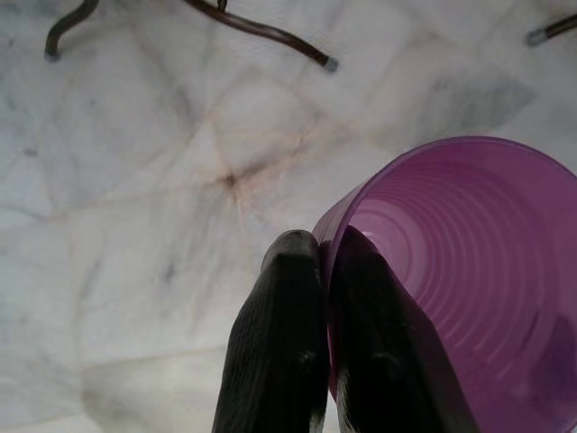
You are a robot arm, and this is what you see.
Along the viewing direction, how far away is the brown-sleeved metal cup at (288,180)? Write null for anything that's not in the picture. null
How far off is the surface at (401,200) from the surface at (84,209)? 32.9 in
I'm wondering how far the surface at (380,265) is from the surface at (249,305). Around 1.0 in, point to point.
